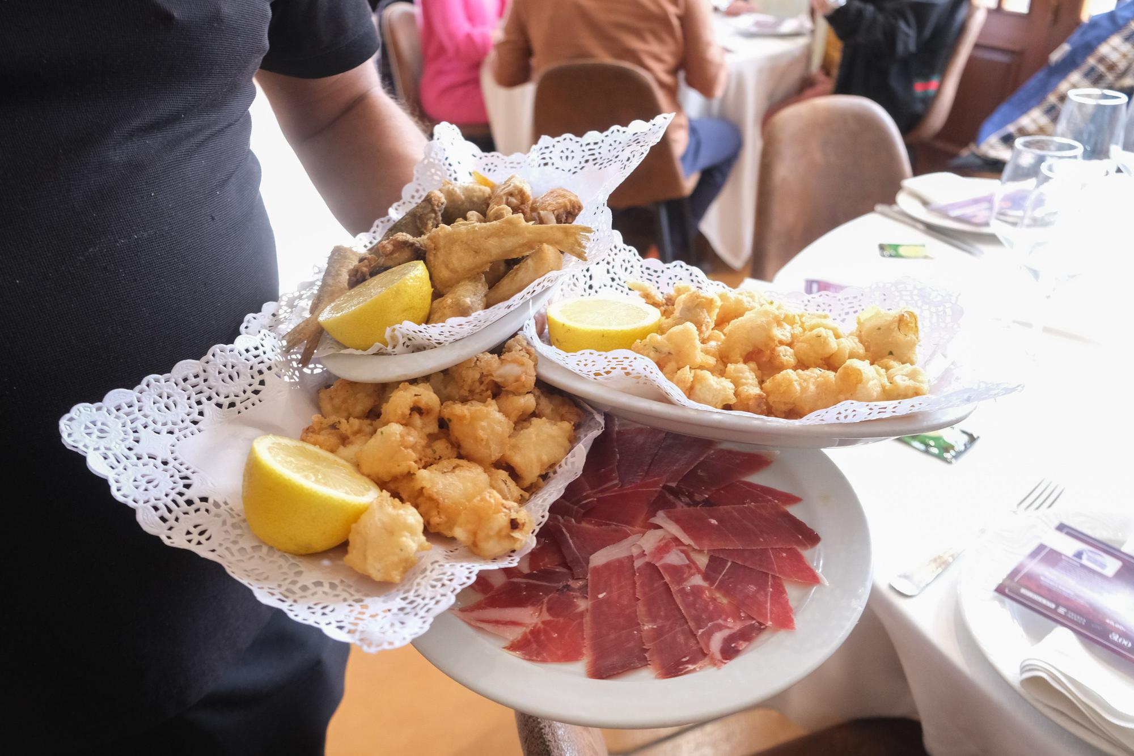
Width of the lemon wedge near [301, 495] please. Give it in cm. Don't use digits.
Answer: Six centimetres.
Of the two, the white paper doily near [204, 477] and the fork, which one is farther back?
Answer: The fork.
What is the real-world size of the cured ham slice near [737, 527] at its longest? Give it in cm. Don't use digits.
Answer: Eleven centimetres.
